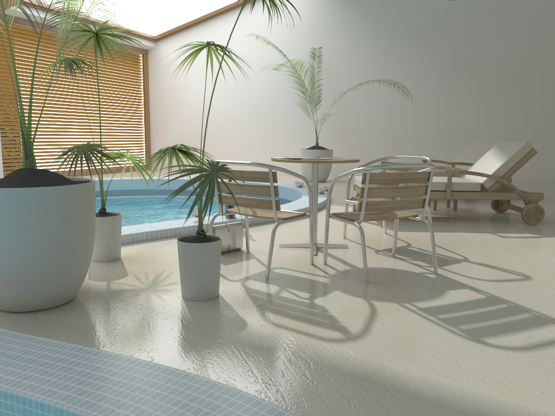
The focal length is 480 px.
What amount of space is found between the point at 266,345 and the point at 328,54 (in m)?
9.04

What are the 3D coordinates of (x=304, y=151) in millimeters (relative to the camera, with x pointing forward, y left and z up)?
(9406, -525, 1098)

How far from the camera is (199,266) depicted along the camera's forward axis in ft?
8.46

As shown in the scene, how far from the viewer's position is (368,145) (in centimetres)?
1007

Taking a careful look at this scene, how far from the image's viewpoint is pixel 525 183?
353 inches

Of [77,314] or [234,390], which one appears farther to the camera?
[77,314]

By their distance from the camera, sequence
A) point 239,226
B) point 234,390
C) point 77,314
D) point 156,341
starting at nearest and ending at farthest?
point 234,390 → point 156,341 → point 77,314 → point 239,226

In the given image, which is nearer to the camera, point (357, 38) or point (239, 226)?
point (239, 226)

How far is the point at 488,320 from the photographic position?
93.2 inches

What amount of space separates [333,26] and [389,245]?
7.30 metres

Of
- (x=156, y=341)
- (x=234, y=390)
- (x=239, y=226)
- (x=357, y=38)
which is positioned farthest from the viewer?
(x=357, y=38)

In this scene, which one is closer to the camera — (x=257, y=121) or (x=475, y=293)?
(x=475, y=293)

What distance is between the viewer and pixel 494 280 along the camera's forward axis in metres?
3.05

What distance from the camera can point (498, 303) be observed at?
262 centimetres

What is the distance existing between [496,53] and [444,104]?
1.25 m

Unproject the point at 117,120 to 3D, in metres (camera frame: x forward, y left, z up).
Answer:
(11.58, 3.85, 2.11)

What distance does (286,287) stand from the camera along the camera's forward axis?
9.41ft

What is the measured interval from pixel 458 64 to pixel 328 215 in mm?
7178

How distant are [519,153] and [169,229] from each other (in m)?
3.61

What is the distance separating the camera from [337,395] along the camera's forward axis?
168 cm

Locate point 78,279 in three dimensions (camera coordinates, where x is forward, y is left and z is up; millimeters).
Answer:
(2537, 1048, -379)

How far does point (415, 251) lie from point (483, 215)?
2.21 meters

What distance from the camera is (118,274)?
3.11 metres
